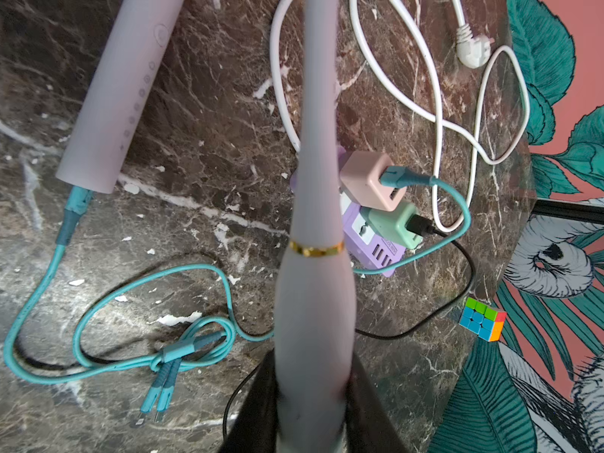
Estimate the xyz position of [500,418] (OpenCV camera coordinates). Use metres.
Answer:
(0.435, 0.393, 0.549)

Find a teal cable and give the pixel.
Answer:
(44,282)

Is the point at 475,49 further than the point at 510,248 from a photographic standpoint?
No

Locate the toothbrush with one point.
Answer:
(314, 306)

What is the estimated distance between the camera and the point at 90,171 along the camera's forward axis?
0.438 ft

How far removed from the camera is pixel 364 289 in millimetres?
315

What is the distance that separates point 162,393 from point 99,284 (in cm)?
8.3

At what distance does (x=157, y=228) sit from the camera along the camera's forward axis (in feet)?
0.58

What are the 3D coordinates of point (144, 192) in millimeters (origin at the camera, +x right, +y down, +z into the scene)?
(-101, -21, 168)

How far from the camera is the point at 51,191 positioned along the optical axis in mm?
144

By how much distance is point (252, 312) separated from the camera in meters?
0.23

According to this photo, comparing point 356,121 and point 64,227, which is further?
point 356,121

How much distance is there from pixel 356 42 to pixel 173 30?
15.8 cm

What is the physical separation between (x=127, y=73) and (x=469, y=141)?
17.27 inches

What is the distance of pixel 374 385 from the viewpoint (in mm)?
75

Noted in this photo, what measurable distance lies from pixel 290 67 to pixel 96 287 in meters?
0.20

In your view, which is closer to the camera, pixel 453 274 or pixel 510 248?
pixel 453 274

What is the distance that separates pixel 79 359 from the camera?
0.541 feet

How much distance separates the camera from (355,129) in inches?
9.98
